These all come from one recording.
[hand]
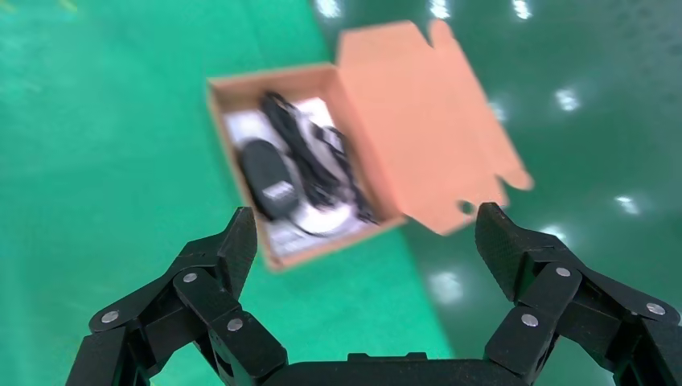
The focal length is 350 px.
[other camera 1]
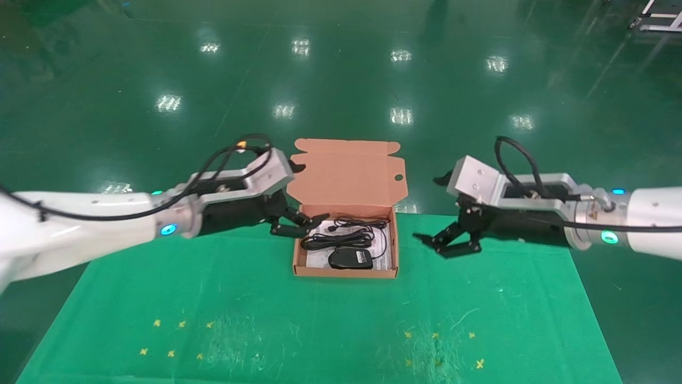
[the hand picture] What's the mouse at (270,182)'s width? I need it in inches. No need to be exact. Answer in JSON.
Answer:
{"answer_in": 2}
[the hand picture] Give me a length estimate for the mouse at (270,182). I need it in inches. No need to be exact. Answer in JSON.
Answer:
{"answer_in": 4}
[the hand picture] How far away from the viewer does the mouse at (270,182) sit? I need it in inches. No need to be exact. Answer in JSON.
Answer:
{"answer_in": 17}
